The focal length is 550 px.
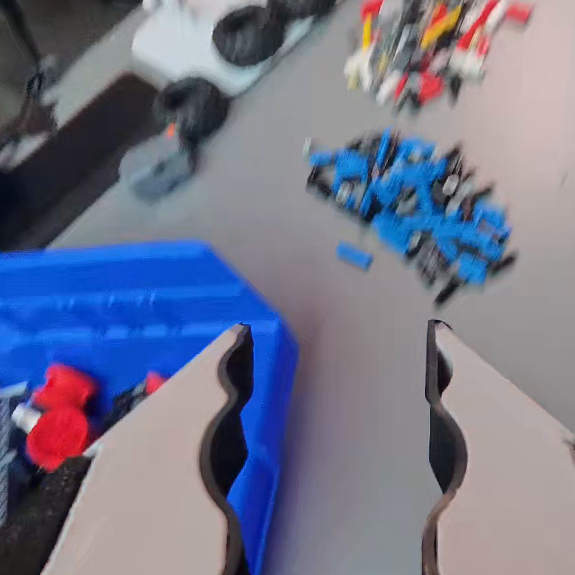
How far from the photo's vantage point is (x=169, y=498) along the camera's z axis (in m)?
0.082

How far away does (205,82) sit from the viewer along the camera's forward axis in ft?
1.473

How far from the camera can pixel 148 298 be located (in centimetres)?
27.0

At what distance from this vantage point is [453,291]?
0.977 feet

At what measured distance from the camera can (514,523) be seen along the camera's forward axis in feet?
0.233

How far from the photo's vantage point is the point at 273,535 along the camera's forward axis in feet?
0.842

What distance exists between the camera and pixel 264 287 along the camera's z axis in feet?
1.154
